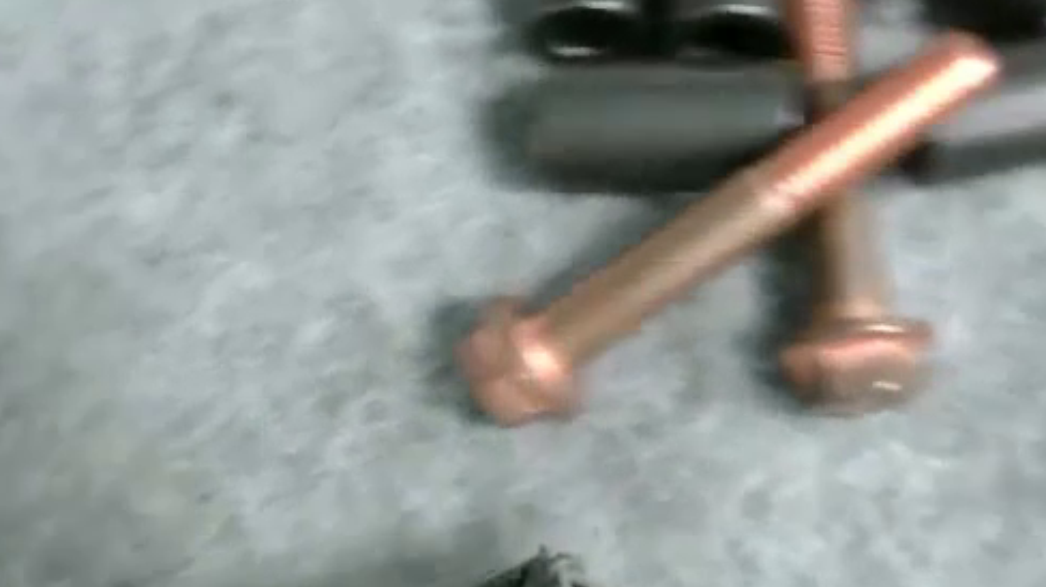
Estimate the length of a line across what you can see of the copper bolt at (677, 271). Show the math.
True size ≈ 7.3 cm
Endpoints: (472, 394), (977, 93)
Size in pixels = √((977 - 472)² + (394 - 93)²) = 588 px
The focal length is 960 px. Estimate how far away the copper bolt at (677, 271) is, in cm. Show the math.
Depth = focal length × true size / size in pixels = 960 × 7.3 / 588 = 11.9 cm
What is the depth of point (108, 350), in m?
0.143
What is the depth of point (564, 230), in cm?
13.8
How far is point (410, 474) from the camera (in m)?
0.137
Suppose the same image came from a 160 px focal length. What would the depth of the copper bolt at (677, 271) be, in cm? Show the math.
Depth = focal length × true size / size in pixels = 160 × 7.3 / 588 = 2.0 cm
